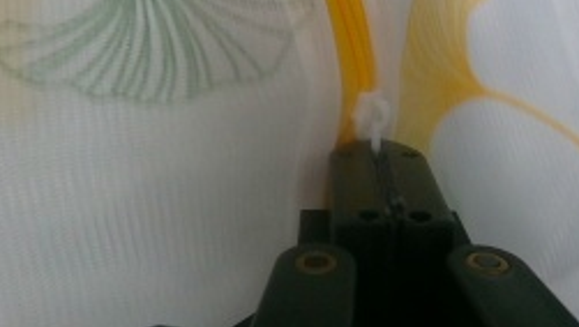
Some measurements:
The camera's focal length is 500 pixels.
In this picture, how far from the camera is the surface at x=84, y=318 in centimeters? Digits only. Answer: 10.2
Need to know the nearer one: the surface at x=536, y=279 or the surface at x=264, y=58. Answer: surface at x=536, y=279
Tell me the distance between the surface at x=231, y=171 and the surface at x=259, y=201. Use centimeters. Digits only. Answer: 0.9
